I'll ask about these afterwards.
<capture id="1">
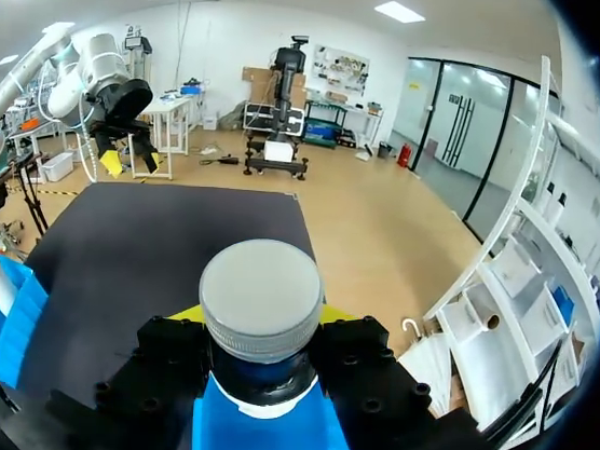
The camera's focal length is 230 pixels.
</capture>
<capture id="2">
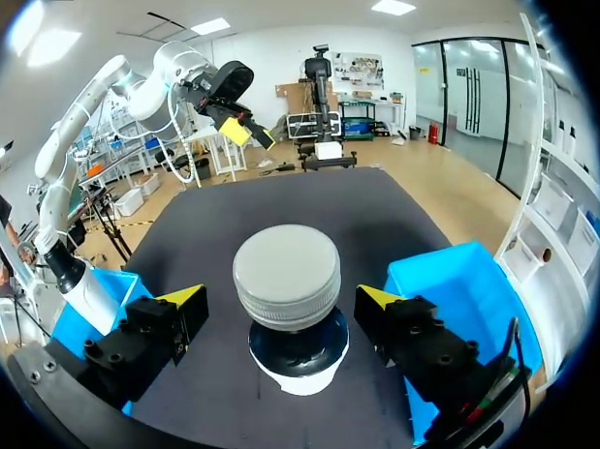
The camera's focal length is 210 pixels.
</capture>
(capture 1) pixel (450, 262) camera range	6.1 ft
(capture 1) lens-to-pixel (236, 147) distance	9.5 ft
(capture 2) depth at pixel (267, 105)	11.3 ft
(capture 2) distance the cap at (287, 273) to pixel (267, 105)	13.6 ft
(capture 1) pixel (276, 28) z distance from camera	9.1 ft
